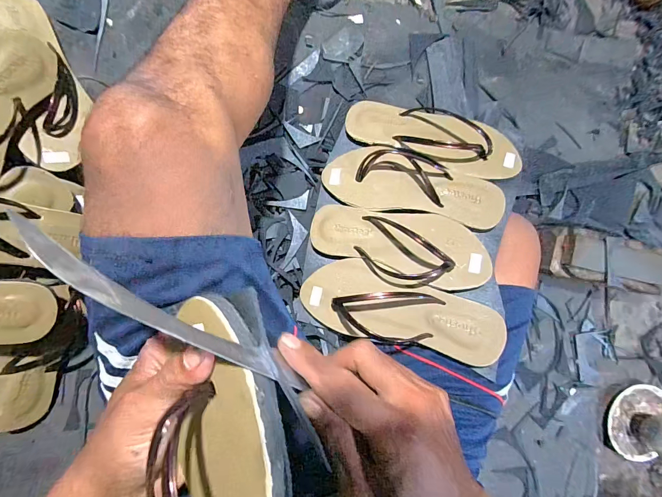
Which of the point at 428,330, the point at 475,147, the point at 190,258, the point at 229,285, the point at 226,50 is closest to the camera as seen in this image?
the point at 190,258

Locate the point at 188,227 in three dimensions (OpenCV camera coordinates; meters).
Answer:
(-0.098, -0.015, 0.239)

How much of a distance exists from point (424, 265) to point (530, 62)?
0.43 m

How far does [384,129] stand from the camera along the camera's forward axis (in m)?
0.51

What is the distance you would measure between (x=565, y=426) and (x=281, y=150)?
678 millimetres

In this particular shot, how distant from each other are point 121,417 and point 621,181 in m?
0.79

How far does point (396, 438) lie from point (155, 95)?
0.27 meters

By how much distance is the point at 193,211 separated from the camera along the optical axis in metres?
0.24

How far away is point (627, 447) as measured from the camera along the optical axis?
0.64 meters

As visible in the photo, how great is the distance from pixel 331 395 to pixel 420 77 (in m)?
0.53

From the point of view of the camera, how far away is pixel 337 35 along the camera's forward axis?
20.77 inches

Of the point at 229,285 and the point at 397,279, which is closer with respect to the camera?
the point at 229,285

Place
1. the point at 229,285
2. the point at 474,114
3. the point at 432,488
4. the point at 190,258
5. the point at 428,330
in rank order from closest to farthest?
the point at 432,488, the point at 190,258, the point at 229,285, the point at 428,330, the point at 474,114

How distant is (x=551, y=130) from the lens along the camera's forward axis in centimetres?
60.4

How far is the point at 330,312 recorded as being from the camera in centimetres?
44.9

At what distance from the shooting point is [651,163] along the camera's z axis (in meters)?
0.62

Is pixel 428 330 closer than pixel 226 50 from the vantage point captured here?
No

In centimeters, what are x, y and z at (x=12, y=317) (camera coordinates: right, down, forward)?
(-35.3, 7.6, 38.2)

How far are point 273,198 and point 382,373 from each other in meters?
0.35

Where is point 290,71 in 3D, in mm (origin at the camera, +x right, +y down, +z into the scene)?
(-62, -269, 522)

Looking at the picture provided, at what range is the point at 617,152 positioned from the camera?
0.61 metres

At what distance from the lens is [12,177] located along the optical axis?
1.293ft

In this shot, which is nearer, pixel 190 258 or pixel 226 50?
pixel 190 258
